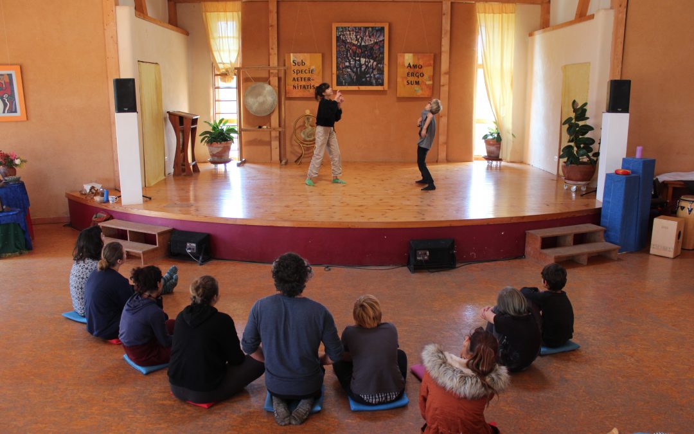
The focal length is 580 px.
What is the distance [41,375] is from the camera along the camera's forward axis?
3867 mm

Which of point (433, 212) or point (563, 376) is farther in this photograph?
point (433, 212)

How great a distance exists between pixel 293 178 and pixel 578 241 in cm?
443

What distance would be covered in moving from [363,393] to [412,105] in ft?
27.7

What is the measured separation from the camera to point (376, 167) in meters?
10.6

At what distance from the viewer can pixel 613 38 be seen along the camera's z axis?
7980 millimetres

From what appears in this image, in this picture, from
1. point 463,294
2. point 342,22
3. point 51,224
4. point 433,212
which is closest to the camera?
point 463,294

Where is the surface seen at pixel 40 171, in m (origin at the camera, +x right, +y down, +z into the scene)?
(-4.28, -0.63, 8.05)

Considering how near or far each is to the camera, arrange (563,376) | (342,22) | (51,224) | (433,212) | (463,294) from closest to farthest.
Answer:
1. (563,376)
2. (463,294)
3. (433,212)
4. (51,224)
5. (342,22)

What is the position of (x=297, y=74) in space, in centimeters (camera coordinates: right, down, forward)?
(-95, -270, 1095)

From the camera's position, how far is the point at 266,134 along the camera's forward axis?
36.9 feet

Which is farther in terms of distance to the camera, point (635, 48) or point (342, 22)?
point (342, 22)

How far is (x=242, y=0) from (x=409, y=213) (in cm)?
627

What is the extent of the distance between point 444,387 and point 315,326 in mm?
867

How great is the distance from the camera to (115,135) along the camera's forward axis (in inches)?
319

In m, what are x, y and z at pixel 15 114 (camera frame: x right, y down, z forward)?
(-4.50, -1.39, 7.80)

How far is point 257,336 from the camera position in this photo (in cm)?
335

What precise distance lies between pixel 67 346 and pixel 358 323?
7.80 ft

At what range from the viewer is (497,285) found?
571cm

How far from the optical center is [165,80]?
376 inches

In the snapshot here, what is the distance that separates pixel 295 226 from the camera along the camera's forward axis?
6.29 m

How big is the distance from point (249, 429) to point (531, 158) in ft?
29.6

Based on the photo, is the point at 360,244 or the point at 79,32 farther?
the point at 79,32
